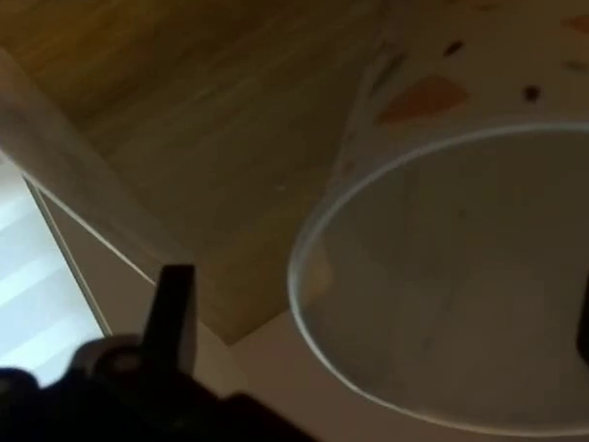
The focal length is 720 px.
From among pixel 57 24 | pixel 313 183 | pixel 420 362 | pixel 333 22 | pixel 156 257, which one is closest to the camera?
pixel 57 24

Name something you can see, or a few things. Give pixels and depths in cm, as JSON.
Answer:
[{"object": "shelf", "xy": [208, 54], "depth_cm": 18.7}, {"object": "cup", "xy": [501, 73], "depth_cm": 13.4}]

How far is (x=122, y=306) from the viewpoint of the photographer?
0.44 metres

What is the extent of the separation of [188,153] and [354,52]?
0.200ft

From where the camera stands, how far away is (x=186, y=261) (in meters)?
0.28

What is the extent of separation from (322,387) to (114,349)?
0.977ft

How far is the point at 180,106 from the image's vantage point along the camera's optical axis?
0.20 metres

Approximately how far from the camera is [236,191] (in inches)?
10.14

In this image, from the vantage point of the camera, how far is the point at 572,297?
0.19 m

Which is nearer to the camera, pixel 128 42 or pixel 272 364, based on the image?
pixel 128 42

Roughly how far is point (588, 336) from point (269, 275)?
0.20 metres

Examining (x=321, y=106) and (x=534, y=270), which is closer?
(x=534, y=270)

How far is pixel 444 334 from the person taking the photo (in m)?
0.19

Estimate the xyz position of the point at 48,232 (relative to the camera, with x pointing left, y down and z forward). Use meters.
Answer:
(0.179, 0.009, 0.509)

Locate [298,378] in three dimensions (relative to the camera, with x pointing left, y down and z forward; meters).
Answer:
(-0.002, 0.088, 0.405)

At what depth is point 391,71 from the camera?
0.516 feet

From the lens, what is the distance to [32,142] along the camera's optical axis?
0.18 meters

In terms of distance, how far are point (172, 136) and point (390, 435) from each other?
24.4cm
